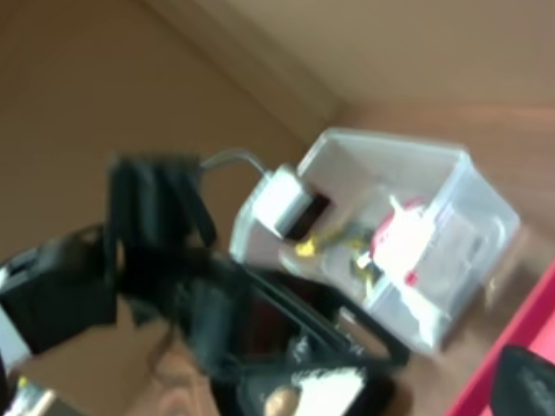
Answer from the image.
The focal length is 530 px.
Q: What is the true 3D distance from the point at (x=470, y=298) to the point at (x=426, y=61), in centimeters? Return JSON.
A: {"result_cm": 30.6}
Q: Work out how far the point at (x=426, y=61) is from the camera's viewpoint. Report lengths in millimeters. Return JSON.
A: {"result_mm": 658}
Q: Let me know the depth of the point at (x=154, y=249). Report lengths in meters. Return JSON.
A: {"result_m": 0.382}
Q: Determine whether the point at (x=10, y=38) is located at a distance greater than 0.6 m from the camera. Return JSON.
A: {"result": true}
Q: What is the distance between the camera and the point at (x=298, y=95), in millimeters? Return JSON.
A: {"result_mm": 997}
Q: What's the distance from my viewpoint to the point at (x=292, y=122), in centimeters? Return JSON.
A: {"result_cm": 102.1}
